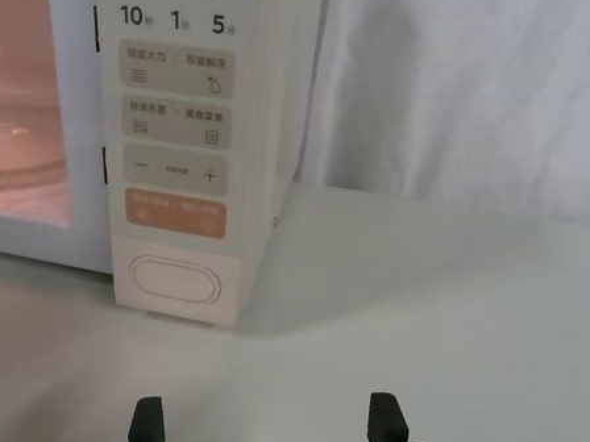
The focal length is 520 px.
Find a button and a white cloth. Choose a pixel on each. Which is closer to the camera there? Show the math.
Button: pixel (173, 280), depth ≈ 31.7 cm
White cloth: pixel (493, 61), depth ≈ 52.9 cm
Compare the depths: 31.7 < 52.9
Closer: button
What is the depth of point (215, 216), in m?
0.287
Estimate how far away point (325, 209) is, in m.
0.503
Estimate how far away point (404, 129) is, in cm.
58.1
